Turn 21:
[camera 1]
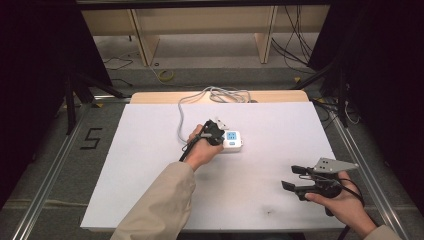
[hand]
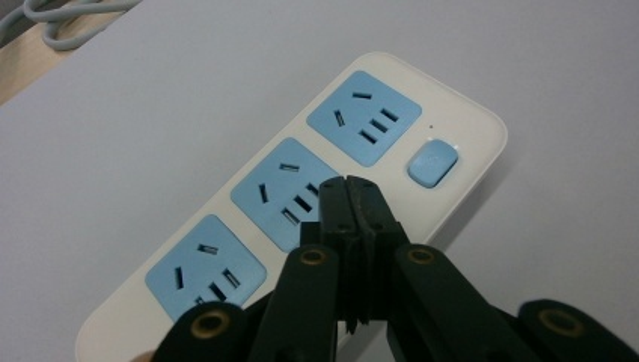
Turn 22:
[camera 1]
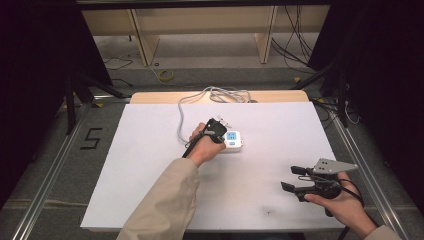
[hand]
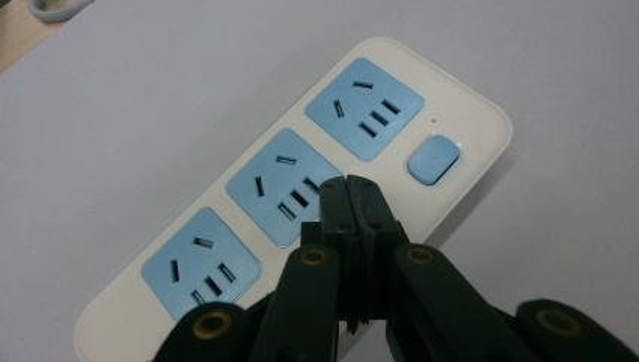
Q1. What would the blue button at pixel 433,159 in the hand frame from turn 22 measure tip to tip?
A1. approx. 1.9 cm

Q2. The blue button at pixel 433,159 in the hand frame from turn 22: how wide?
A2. approx. 1.3 cm

